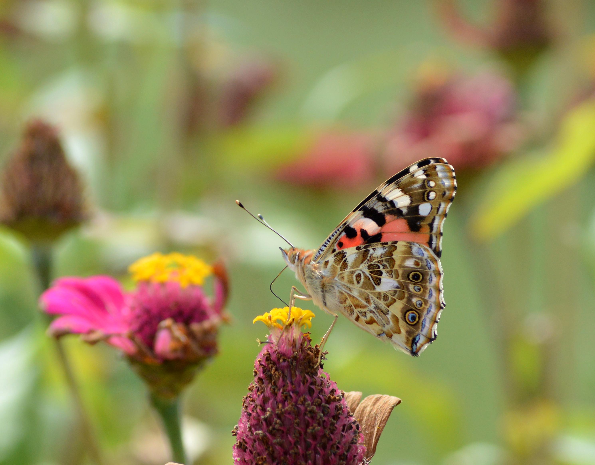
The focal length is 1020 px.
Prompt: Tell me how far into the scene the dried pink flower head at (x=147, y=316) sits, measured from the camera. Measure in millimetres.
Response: about 193 millimetres

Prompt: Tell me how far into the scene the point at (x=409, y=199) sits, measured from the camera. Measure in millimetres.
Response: about 205 millimetres

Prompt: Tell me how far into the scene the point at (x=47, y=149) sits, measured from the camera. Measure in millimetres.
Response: about 225 millimetres

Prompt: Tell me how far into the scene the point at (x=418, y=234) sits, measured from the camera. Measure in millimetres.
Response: about 207 millimetres

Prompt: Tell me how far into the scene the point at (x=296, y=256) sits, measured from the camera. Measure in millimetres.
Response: about 221 millimetres

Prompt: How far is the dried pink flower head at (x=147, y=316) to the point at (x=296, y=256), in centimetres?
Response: about 4.1 centimetres

